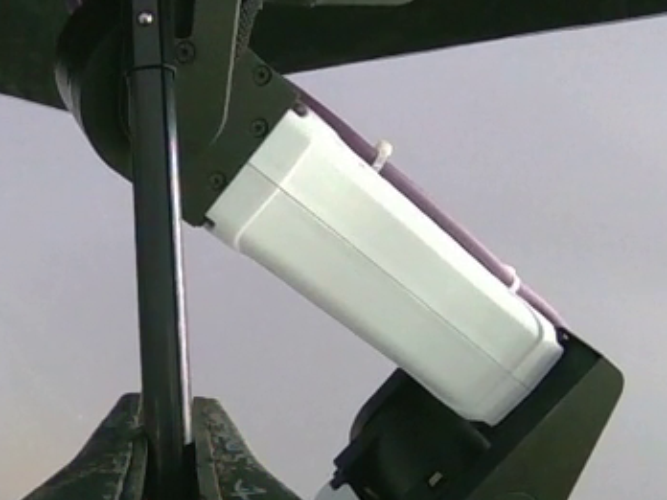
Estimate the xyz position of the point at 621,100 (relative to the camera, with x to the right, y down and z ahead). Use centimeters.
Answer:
(26.6, -13.9, 85.3)

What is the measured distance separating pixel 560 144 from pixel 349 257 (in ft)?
1.875

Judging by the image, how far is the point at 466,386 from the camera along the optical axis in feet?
1.219

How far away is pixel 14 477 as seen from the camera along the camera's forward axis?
0.772 meters

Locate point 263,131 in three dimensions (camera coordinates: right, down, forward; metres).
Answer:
(-0.025, -0.040, 0.283)

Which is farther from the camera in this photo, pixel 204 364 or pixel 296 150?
pixel 204 364

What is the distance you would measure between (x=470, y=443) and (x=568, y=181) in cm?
50.0

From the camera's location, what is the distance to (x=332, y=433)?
30.95 inches

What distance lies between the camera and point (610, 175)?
32.97 inches

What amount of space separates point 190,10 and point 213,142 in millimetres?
45

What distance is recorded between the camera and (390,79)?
0.859 metres

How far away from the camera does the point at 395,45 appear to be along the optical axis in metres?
0.344

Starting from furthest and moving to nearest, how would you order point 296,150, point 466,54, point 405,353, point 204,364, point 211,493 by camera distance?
point 466,54 > point 204,364 > point 405,353 > point 296,150 > point 211,493

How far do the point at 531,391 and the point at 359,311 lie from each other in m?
0.098

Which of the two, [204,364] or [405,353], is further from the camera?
[204,364]

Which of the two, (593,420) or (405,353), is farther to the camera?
(593,420)

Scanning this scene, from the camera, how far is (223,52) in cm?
25.1

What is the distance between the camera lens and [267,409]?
79.1cm

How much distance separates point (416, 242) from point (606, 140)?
0.567 meters

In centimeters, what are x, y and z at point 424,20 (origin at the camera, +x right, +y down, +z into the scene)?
(3.3, -8.8, 33.7)

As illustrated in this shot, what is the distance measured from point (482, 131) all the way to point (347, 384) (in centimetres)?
27.8

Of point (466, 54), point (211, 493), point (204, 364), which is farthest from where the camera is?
point (466, 54)

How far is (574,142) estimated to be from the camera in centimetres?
84.4
